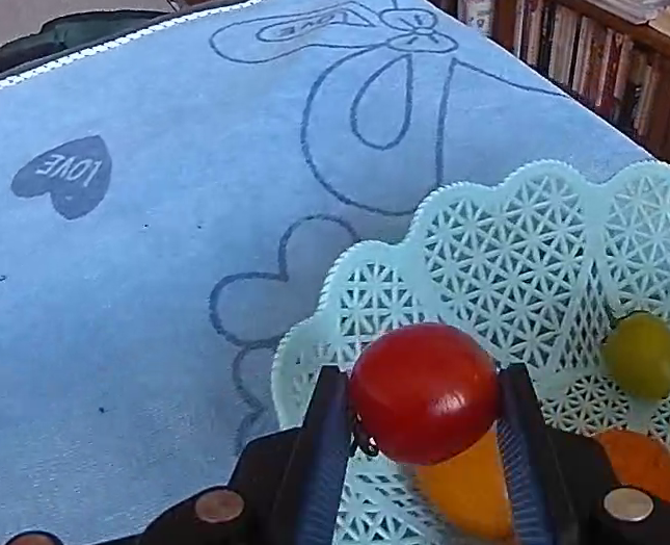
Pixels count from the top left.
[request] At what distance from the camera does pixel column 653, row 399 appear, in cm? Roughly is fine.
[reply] 21 cm
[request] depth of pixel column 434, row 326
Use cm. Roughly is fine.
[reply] 12 cm
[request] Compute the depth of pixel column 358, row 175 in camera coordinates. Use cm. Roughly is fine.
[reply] 32 cm
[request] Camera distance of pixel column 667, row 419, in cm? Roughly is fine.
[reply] 20 cm
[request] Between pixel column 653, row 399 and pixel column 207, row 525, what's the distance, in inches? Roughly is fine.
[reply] 7 in
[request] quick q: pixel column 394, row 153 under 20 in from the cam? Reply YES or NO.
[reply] YES
